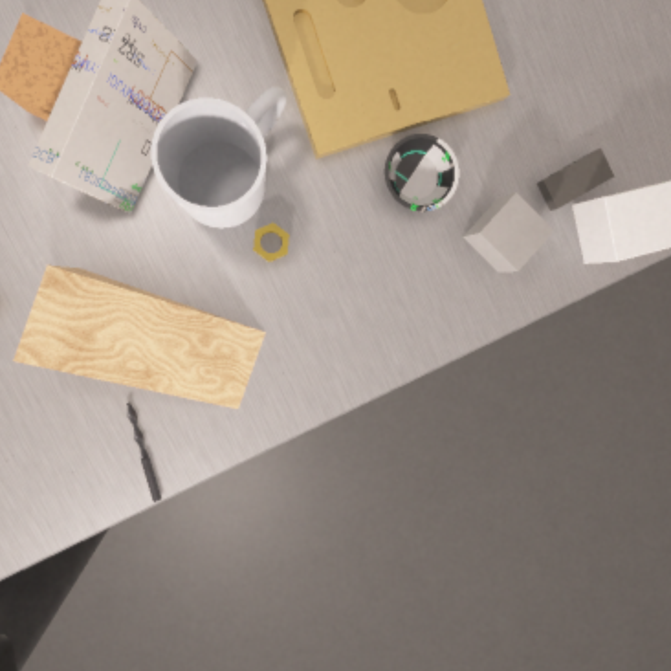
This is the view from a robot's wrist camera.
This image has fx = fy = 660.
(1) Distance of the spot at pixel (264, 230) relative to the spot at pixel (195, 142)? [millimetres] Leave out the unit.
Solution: 79
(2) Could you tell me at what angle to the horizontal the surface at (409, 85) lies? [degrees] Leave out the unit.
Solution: 0
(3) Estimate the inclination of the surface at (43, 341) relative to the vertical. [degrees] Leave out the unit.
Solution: 61
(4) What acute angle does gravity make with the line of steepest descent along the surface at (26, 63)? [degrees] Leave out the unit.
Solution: 90
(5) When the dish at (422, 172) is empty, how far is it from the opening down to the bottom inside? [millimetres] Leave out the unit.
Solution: 19
